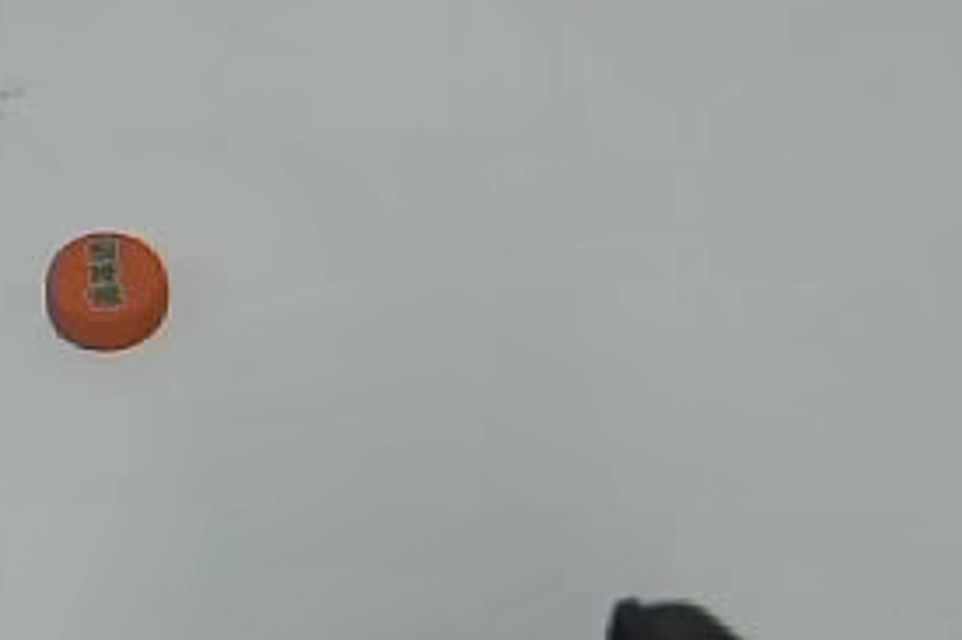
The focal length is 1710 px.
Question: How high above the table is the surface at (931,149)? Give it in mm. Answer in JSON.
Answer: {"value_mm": 0}

